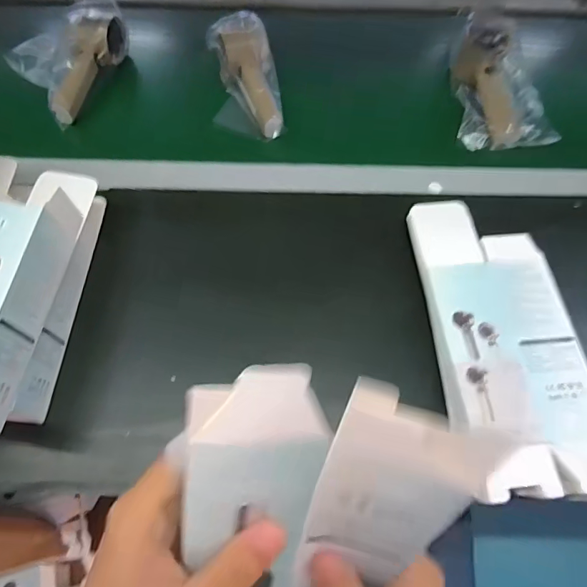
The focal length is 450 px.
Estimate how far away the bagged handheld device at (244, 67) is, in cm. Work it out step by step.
Edge pixels: (227, 15), (275, 139)
Physical size ≈ 16.5 cm
Size in the image = √((275 − 227)² + (139 − 15)²) = 133 px
Depth = focal length × physical size ÷ size in the image = 450 × 16.5 ÷ 133 = 55.8 cm
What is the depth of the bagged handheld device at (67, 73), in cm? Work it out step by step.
Edge pixels: (27, 81), (117, 6)
Physical size ≈ 14.4 cm
Size in the image = √((117 − 27)² + (81 − 6)²) = 117 px
Depth = focal length × physical size ÷ size in the image = 450 × 14.4 ÷ 117 = 55.4 cm
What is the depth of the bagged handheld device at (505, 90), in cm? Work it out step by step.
Edge pixels: (502, 17), (502, 149)
Physical size ≈ 16.4 cm
Size in the image = 149 − 17 = 132 px
Depth = focal length × physical size ÷ size in the image = 450 × 16.4 ÷ 132 = 55.9 cm
